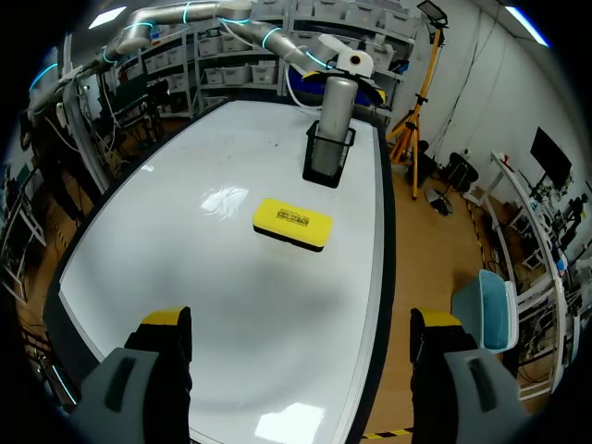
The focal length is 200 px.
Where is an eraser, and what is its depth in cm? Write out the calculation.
Location: (290, 224)
Edge pixels: (254, 212), (328, 235)
Size in pixels = √((328 − 254)² + (235 − 212)²) = 77 px
Actual size ≈ 11.1 cm
Distance = focal length × actual size / size in pixels = 200 × 11.1 / 77 = 28.8 cm
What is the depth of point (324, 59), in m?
0.39
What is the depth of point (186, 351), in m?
0.06
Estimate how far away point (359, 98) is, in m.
1.48
